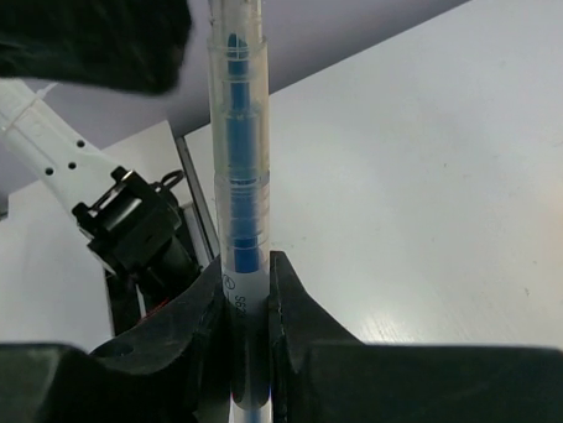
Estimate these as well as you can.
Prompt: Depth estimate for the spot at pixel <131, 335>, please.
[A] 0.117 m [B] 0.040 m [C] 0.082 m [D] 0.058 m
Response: [C] 0.082 m

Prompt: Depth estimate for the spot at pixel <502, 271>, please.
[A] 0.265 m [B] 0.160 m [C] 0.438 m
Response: [C] 0.438 m

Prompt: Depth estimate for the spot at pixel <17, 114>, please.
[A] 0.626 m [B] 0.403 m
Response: [B] 0.403 m

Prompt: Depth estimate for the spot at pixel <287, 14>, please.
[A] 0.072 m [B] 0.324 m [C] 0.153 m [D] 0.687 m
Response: [D] 0.687 m

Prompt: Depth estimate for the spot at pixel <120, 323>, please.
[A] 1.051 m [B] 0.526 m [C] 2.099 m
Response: [B] 0.526 m

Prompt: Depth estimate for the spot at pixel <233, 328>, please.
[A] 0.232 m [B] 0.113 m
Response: [B] 0.113 m

